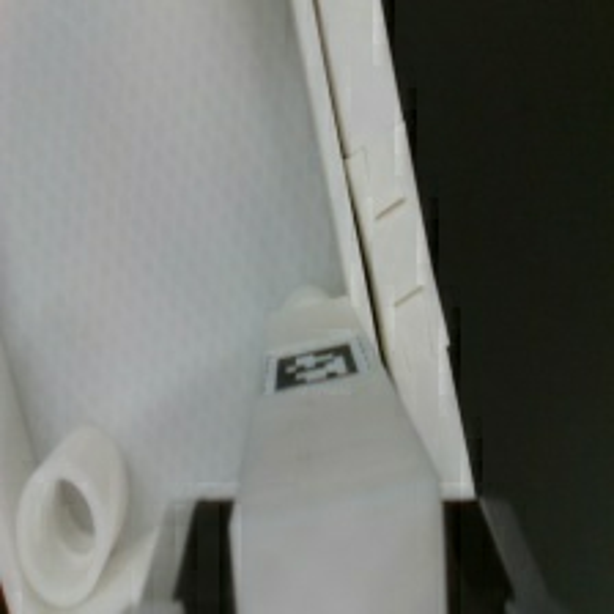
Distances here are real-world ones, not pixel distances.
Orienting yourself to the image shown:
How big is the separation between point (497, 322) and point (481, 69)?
0.201 feet

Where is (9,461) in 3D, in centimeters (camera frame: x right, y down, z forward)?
(-12.7, 3.8, 18.3)

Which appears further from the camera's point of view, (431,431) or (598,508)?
(598,508)

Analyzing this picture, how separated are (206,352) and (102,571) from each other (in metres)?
0.067

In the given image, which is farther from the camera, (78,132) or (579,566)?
(579,566)

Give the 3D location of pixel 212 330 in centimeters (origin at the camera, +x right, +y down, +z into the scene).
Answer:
(-4.3, 0.7, 19.0)

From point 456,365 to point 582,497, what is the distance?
2.74 inches

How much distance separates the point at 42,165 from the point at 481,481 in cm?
20.5

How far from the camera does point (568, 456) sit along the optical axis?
19.7 centimetres

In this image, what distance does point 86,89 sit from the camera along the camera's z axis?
0.588ft

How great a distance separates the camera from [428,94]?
18.1 centimetres

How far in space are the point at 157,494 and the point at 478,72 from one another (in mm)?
173

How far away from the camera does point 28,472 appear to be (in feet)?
0.623

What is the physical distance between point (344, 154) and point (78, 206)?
0.113m

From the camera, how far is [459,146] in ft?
0.602

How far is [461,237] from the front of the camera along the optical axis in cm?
18.7

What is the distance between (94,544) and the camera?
0.187 m

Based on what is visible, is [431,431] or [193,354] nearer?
[431,431]

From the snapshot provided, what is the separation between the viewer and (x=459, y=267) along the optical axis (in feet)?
0.618

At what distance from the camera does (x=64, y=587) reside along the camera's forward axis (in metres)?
0.174

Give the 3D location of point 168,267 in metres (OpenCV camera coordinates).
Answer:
(-0.062, -0.008, 0.187)
